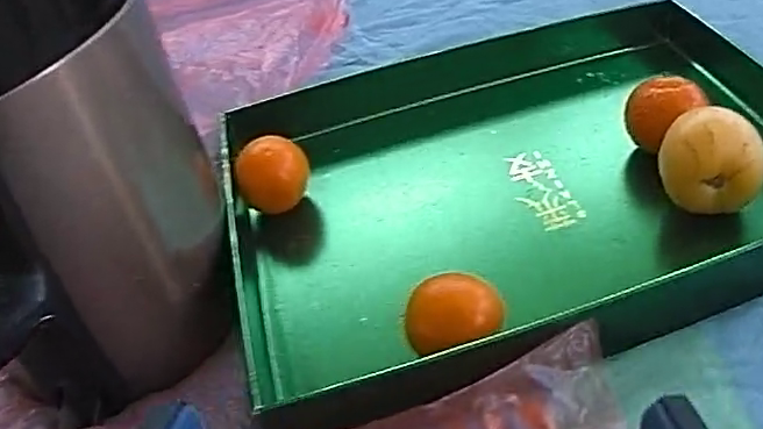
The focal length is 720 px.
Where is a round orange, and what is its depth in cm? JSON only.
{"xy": [451, 309], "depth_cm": 27.1}
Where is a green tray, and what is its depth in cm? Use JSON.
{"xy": [490, 157], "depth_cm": 38.9}
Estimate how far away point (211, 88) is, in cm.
43.6
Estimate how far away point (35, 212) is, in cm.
23.5
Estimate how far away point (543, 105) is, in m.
0.420
